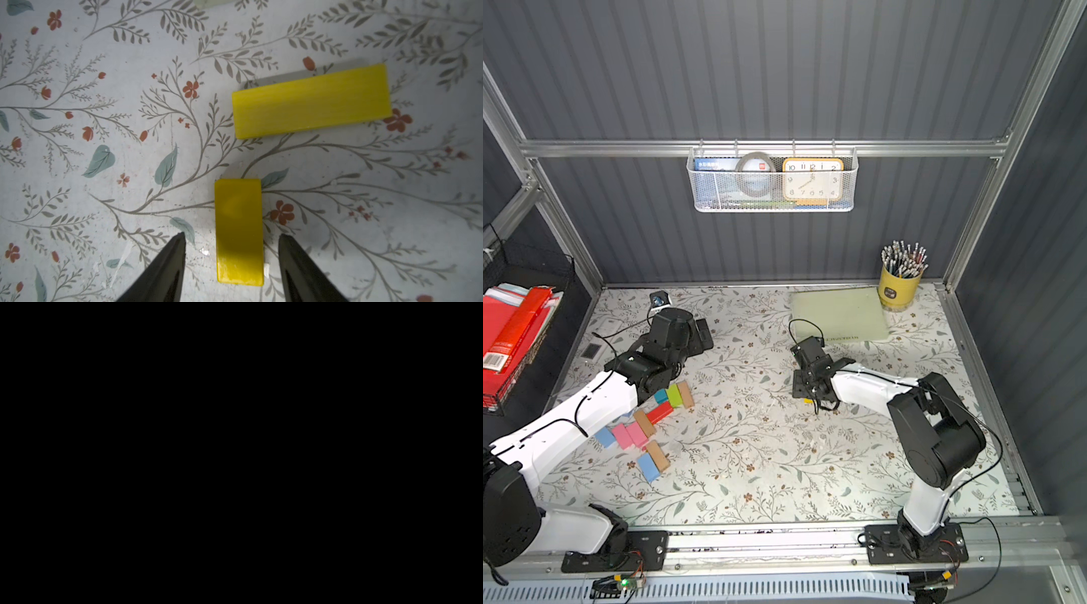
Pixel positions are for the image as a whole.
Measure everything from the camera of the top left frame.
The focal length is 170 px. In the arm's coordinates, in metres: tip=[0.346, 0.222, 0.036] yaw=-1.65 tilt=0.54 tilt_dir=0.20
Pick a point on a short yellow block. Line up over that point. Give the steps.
Short yellow block: pixel (239, 229)
Where the gripper would land: (237, 236)
Gap right in the image ≈ 0.002 m
Gap up in the image ≈ 0.004 m
Image right, in the arm's axes = (cos(yaw), sin(yaw)) = (cos(-1.65), sin(-1.65)) = (-0.079, -0.997)
Image up, in the arm's axes = (-sin(yaw), cos(yaw)) = (0.997, -0.079)
Move = gap right · image right + gap up · image up = 0.002 · (-0.079, -0.997) + 0.004 · (0.997, -0.079) = (0.004, -0.002) m
Target = tip + move = (0.346, 0.222) + (0.004, -0.002) = (0.350, 0.220) m
Distance to move = √(0.004² + (-0.002)²) = 0.004 m
Lined up before moving (within 0.02 m)? 0.004 < 0.02, so yes
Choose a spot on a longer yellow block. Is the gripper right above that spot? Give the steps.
Longer yellow block: pixel (311, 102)
Where the gripper would land: (237, 236)
Gap right in the image ≈ 0.044 m
Gap up in the image ≈ 0.077 m
Image right, in the arm's axes = (cos(yaw), sin(yaw)) = (cos(-1.65), sin(-1.65)) = (-0.079, -0.997)
Image up, in the arm's axes = (-sin(yaw), cos(yaw)) = (0.997, -0.079)
Move = gap right · image right + gap up · image up = 0.044 · (-0.079, -0.997) + 0.077 · (0.997, -0.079) = (0.073, -0.050) m
Target = tip + move = (0.346, 0.222) + (0.073, -0.050) = (0.419, 0.172) m
Distance to move = √(0.073² + (-0.050)²) = 0.088 m
Lined up (within 0.02 m)? 0.088 ≥ 0.02, so no
